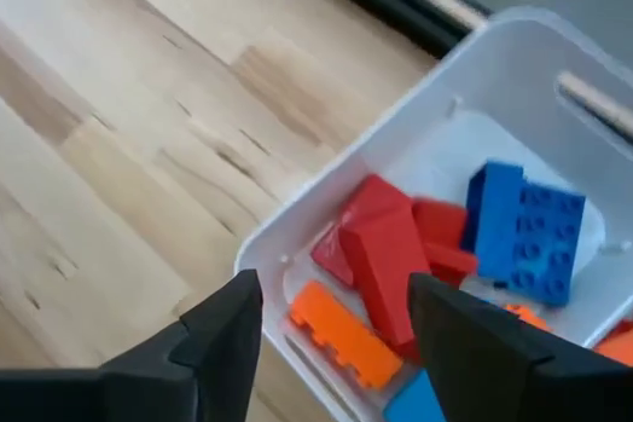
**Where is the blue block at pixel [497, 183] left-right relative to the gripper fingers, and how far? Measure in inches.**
right: 3.8 in

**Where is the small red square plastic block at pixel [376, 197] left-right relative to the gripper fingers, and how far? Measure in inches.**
right: 1.2 in

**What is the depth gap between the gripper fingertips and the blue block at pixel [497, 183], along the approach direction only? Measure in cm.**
11.1 cm

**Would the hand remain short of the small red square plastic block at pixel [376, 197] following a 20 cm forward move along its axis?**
no

